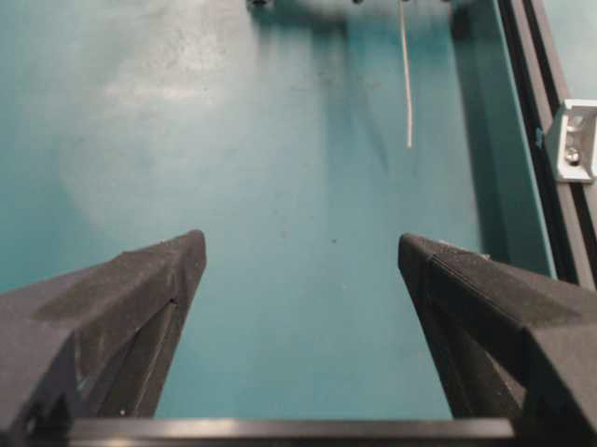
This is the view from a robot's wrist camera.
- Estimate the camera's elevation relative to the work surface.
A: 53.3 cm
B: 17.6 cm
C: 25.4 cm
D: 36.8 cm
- C
